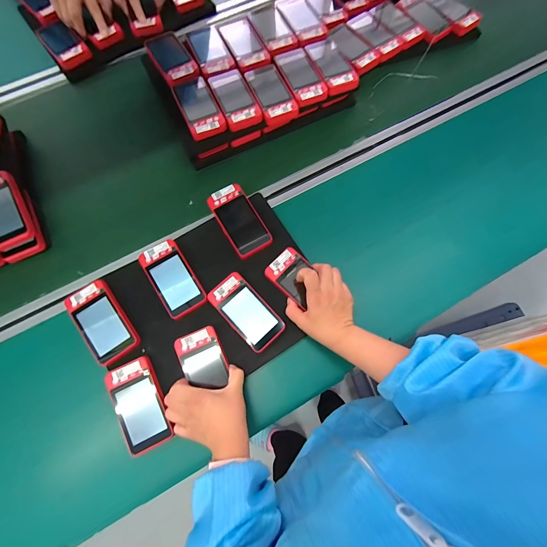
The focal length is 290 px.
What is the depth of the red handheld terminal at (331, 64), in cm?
54.2
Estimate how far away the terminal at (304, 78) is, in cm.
52.7
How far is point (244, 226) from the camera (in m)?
0.469
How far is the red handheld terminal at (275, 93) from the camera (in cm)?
51.6
